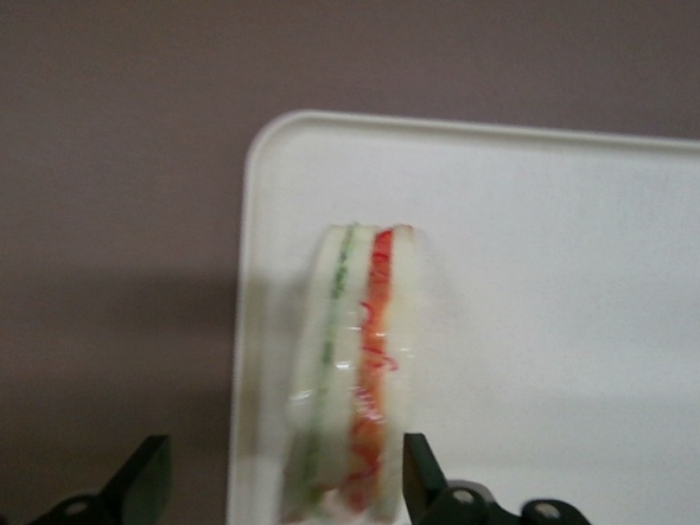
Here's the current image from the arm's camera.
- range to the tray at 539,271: 10.2 inches
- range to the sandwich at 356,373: 7.2 inches
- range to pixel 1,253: 10.4 inches
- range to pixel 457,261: 10.2 inches
